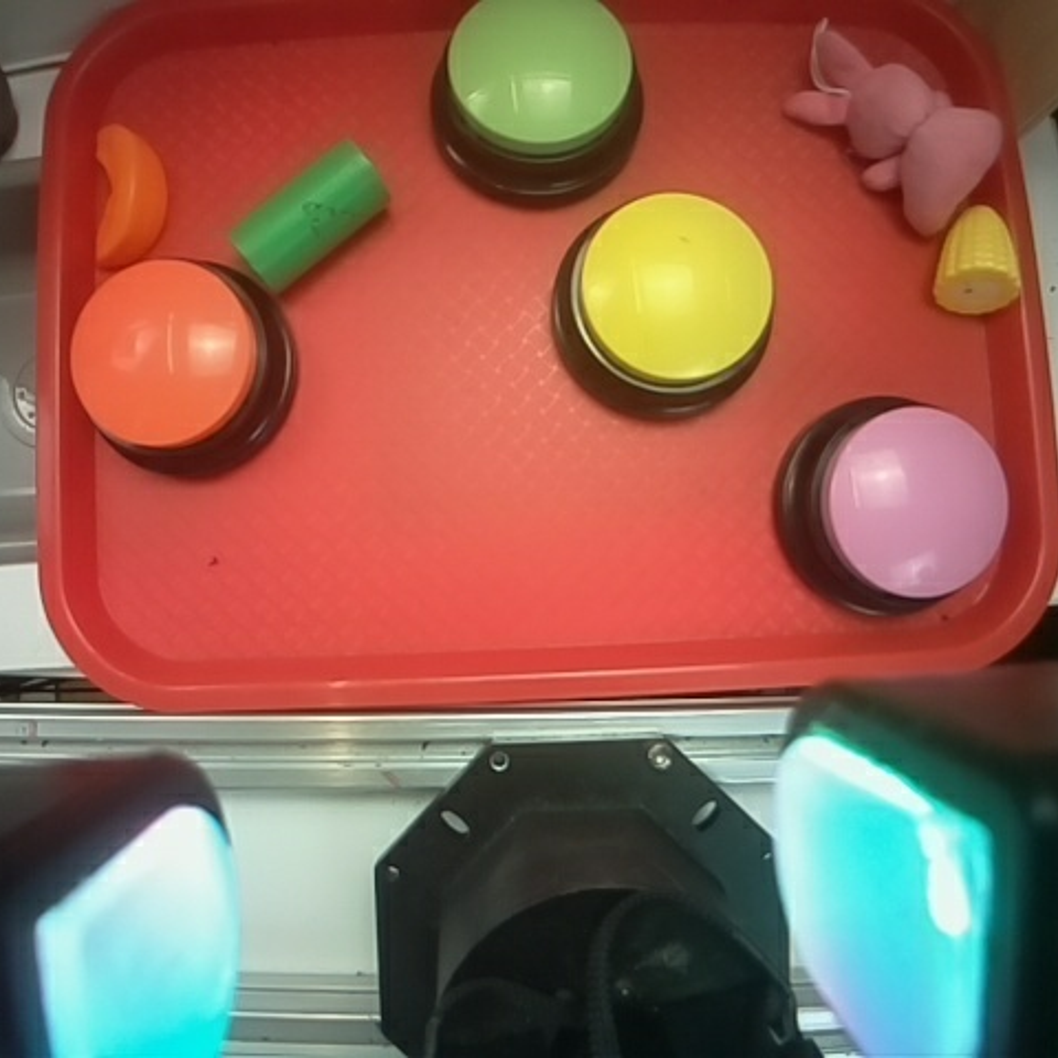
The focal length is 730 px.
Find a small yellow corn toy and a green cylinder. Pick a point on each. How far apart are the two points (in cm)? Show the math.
Small yellow corn toy: at (979, 263), depth ≈ 28.5 cm
Green cylinder: at (309, 214), depth ≈ 27.5 cm
Gap across the image ≈ 26.9 cm
Depth gap = 28.5 − 27.5 = 1.0 cm
Distance = √(gap across the image² + depth gap²) = √(26.9² + 1.0²) = 26.9 cm
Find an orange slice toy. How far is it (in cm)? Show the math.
Position in the image: (126, 192)
Opposite edges: (104, 198), (168, 198)
Size in pixels = 168 − 104 = 64 px
Physical size ≈ 2.6 cm
Depth = focal length × physical size / size in pixels = 730 × 2.6 / 64 = 29.7 cm
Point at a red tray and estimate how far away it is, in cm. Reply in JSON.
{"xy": [508, 640], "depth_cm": 29.5}
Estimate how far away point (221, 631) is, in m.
0.29
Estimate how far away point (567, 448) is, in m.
0.30
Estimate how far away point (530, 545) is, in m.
0.30
